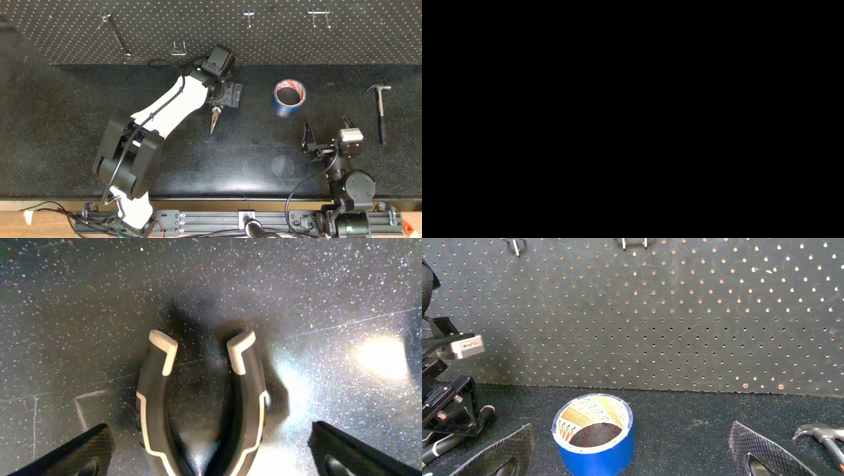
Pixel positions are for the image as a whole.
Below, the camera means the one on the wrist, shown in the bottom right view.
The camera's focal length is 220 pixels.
Input: Quick sanity check: is the tape roll @ (594, 432) closer than 0.085 m to the end effector tips?
Output: No.
